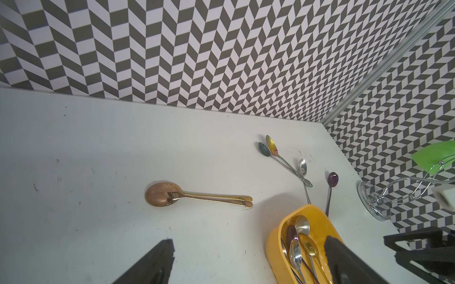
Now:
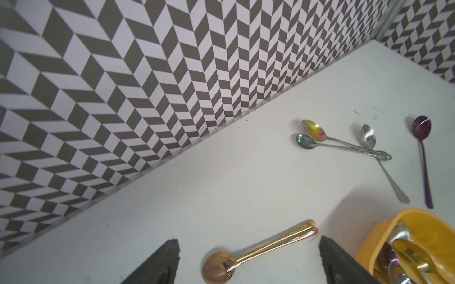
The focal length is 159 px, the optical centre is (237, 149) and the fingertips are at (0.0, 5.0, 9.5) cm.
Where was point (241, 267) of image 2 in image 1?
[184, 201]
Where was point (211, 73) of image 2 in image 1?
[202, 59]
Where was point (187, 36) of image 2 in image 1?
[199, 21]
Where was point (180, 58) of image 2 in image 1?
[187, 30]
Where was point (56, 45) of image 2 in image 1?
out of view
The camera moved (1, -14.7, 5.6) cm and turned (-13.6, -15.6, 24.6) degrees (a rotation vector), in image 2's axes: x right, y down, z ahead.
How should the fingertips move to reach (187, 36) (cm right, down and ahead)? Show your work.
In image 1: (199, 21)
Lens distortion: small, but non-square pixels can throw off triangulation
Depth by eye ≈ 21.7 cm
Right of the camera ≈ -6.8 cm
Down from the camera ≈ -14.5 cm
From the fingertips = (right, down, depth) − fingertips = (-6.8, -14.5, 21.7) − (0.0, 5.0, 9.5) = (-6.8, -19.5, 12.2) cm
Between the fingers? no
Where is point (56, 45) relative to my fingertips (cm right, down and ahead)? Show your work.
In image 1: out of view, so can't triangulate
Depth by eye ≈ 15.6 cm
Right of the camera ≈ -17.8 cm
Down from the camera ≈ -9.6 cm
From the fingertips = (right, down, depth) − fingertips = (-17.8, -9.6, 15.6) − (0.0, 5.0, 9.5) = (-17.8, -14.6, 6.1) cm
Between the fingers? no
